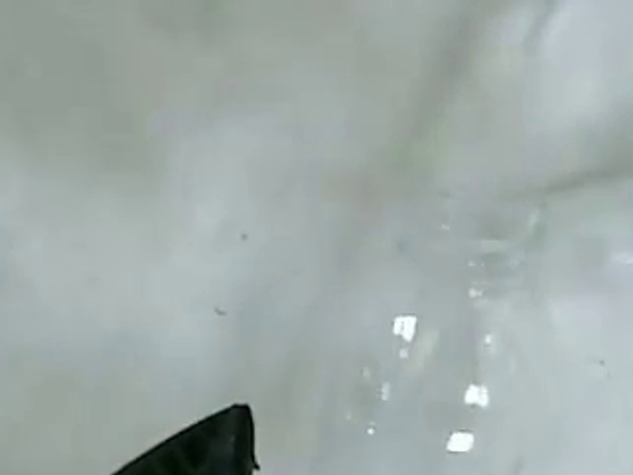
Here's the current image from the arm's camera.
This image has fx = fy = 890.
Question: What's the z-distance of the point at (525, 225) from the camera? Roughly is fine.
Answer: 150 mm or so.

Question: How far away does the point at (472, 200) sit from the point where this was shot? Roughly is fine.
Answer: Somewhere near 149 mm.

Question: How far does the point at (148, 271) sit from the point at (525, 225)? Roughly is fine.
Answer: Just about 66 mm.

Question: Estimate the distance from the camera to the point at (399, 466). Roughly is fine.
Answer: Maybe 170 mm.

Question: Distance from the point at (89, 442) to the point at (612, 91)? Roughly is fine.
Answer: 115 mm or so.

Question: How far does the camera sit from the point at (89, 442)? Roughly is fine.
Answer: That's 172 mm.

Question: The point at (148, 271) is how far from the camera? Roughly is fine.
Answer: Roughly 157 mm.

